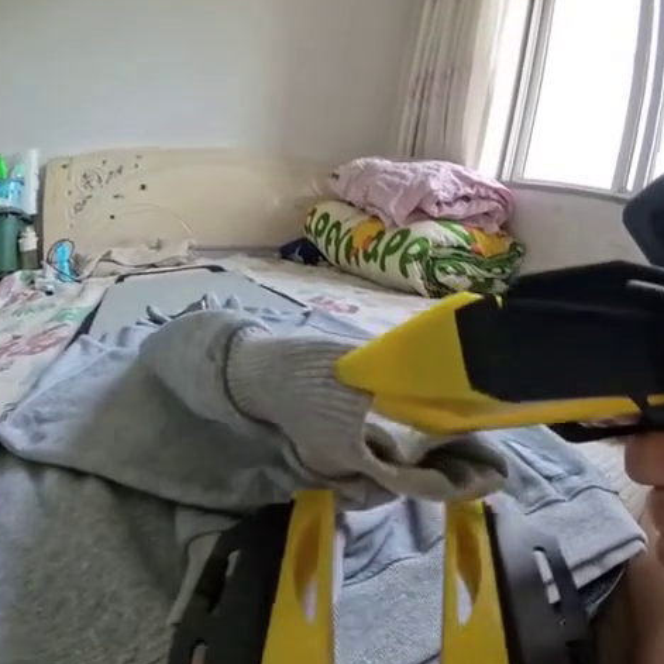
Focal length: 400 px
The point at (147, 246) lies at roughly 236cm from the camera.
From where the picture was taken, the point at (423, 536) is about 26cm away.
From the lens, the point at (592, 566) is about 26cm away.
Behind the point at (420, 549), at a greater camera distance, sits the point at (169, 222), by 229cm.
